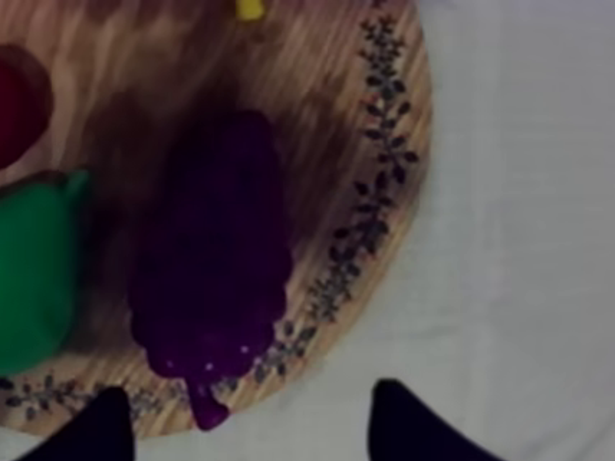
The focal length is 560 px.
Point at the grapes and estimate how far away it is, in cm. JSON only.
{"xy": [211, 266], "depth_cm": 20.5}
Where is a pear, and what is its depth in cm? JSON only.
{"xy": [3, 277], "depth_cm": 18.1}
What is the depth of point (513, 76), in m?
0.253
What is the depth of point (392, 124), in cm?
24.1
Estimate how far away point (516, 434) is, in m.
0.326
